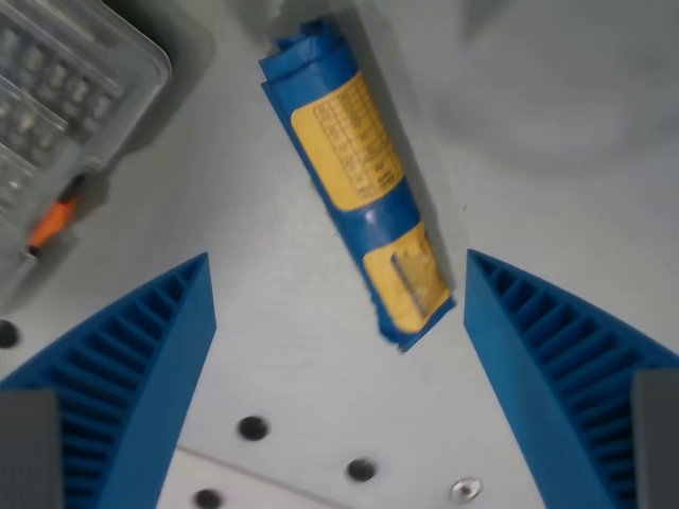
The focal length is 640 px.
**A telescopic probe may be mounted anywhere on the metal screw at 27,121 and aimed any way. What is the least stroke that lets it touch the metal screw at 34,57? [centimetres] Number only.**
1.7

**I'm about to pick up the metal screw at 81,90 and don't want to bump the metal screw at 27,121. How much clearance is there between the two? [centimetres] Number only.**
1.8

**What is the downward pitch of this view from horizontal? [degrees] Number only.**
65

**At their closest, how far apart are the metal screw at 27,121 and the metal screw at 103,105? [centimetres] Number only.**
2.3

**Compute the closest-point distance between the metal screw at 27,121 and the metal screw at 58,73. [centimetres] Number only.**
1.5

